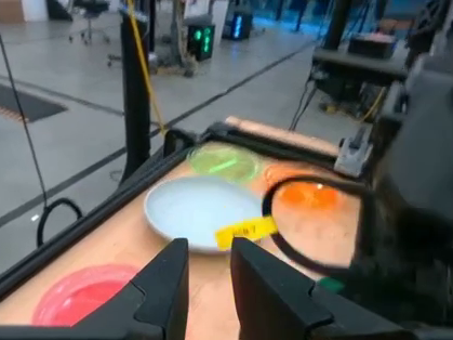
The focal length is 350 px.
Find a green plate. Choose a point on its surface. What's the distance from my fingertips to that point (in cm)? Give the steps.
Where the fingertips would meet: at (209, 259), depth ~ 11.0 cm
Green plate: at (230, 162), depth ~ 73.3 cm
Ahead = object depth - fingertip depth = 73.3 - 11.0 = 62.3 cm
Right of the fingertips ~ 10.3 cm
Down from the fingertips ~ -9.3 cm
Total distance = sqrt(ahead**2 + right**2 + down**2) = sqrt(62.3**2 + 10.3**2 + (-9.3)**2) = 63.8 cm
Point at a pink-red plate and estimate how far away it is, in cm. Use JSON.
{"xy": [89, 287], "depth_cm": 43.4}
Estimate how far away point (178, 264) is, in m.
0.09
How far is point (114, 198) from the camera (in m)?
0.58
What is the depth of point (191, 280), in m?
0.46
